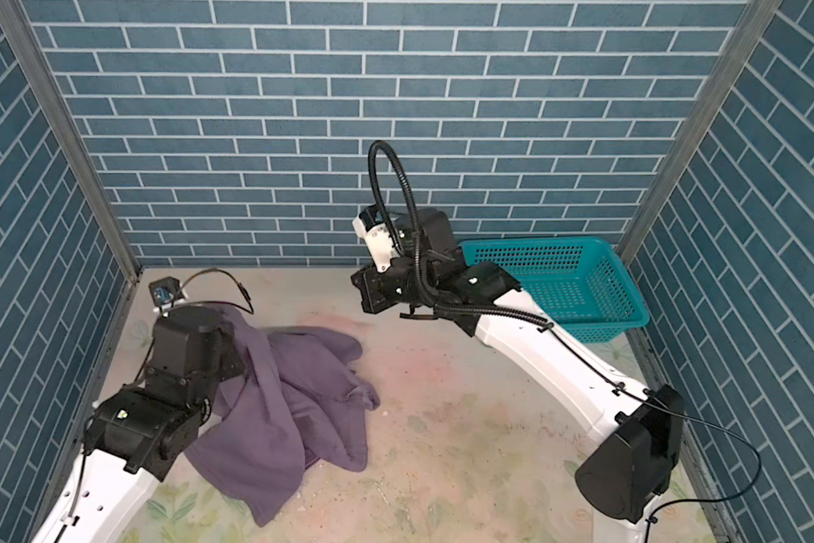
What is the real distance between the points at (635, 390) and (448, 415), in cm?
50.1
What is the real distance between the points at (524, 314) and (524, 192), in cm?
64.8
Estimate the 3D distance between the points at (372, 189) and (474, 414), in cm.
53.0
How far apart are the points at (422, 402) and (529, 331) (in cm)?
48.5
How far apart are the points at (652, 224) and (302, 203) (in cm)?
78.5
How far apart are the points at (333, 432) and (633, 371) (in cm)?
64.8
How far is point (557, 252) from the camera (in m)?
1.17
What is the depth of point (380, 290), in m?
0.73
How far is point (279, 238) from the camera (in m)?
1.21
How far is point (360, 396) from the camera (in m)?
0.91
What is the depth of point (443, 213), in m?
0.62
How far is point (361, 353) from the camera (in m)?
1.04
